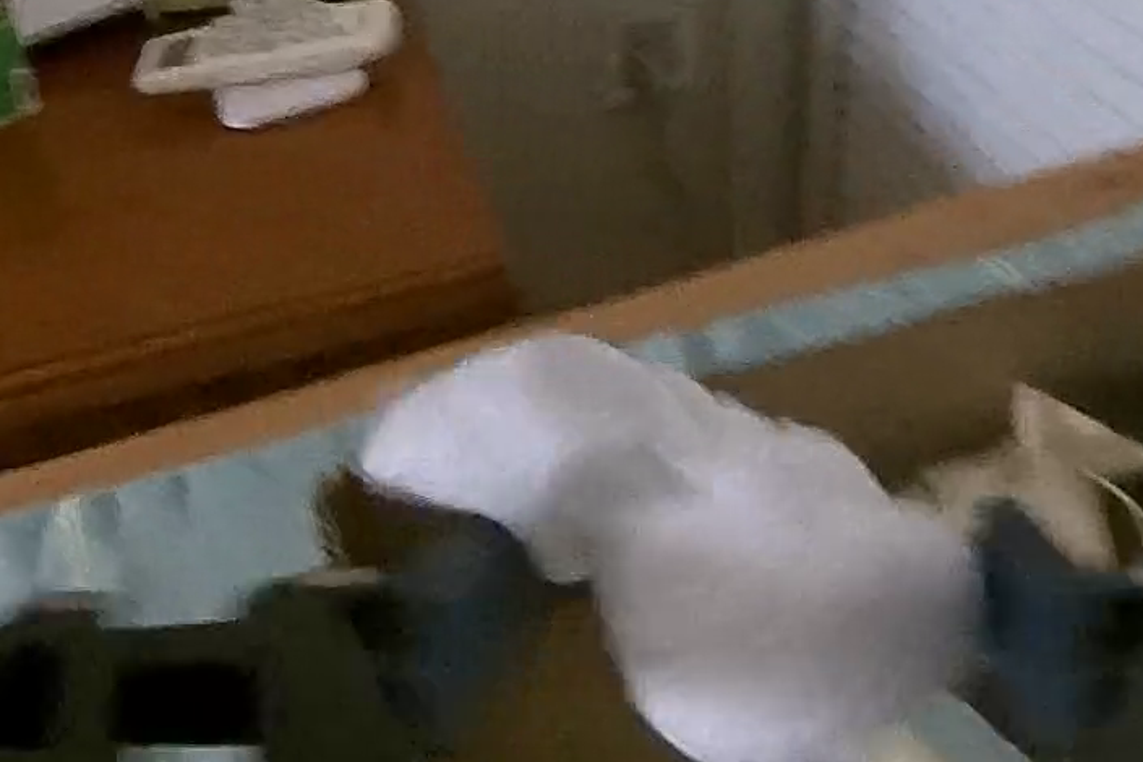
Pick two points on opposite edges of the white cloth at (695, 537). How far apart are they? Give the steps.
Physical size ≈ 6.4 cm
Edge pixels: (500, 351), (891, 725)
Apparent size = √((891 - 500)² + (725 - 351)²) = 541 px
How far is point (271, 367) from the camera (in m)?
0.454
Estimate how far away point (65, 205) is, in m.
0.500
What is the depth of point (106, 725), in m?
0.072
